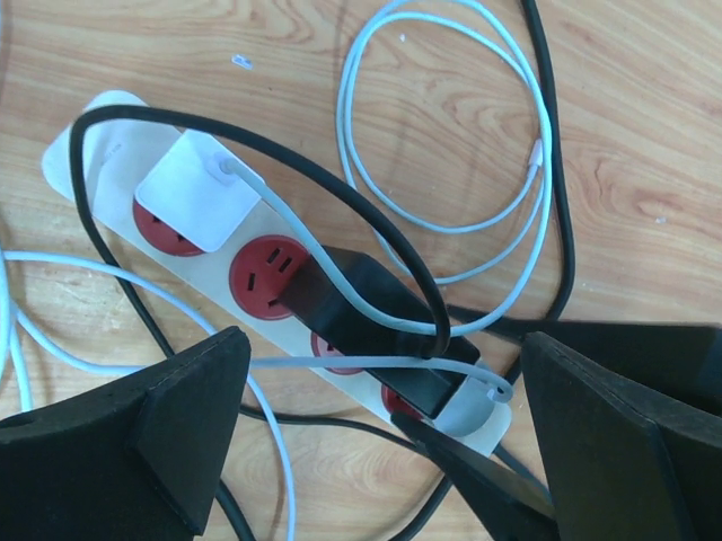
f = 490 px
[request] distance from camera to pixel x=220, y=291 (cm)?
[reply] 20.6 centimeters or so.
[request] If I'm looking through this camera, how far away is pixel x=254, y=446 (cm)?
[reply] Maybe 24.7 centimeters.
[request] Find which of pixel x=354, y=390 and pixel x=25, y=473 lies farther from the camera.
[reply] That would be pixel x=354, y=390.
[request] how far away is pixel x=609, y=47 from the camera in this shot
Measure in cm.
[reply] 29.7 centimeters, roughly.
[request] For this image, is the camera closer to pixel x=714, y=455 or not, when compared with pixel x=628, y=392?
[reply] Yes.
[request] Kindly provide the distance between pixel x=220, y=291 and pixel x=609, y=47. Measure in cm.
[reply] roughly 27.7 centimeters
